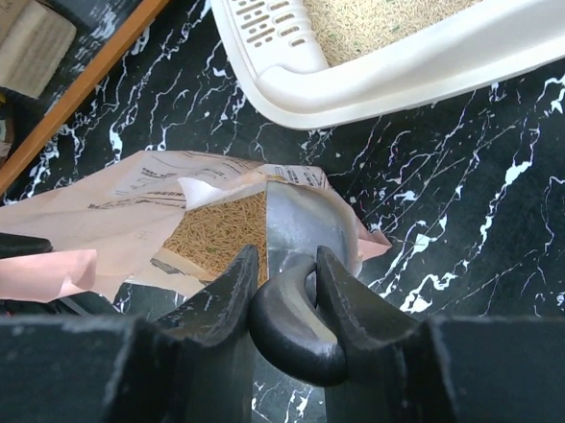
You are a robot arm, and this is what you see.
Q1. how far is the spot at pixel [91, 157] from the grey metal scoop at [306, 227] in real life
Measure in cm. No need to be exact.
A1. 39 centimetres

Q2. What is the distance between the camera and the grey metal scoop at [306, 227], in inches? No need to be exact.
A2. 7 inches

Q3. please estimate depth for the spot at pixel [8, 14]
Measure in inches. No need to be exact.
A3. 16 inches

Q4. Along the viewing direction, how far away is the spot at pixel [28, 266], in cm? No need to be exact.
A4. 13 centimetres

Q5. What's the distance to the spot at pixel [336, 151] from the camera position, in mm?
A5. 389 millimetres

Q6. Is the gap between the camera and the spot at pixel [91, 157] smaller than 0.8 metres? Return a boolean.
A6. true

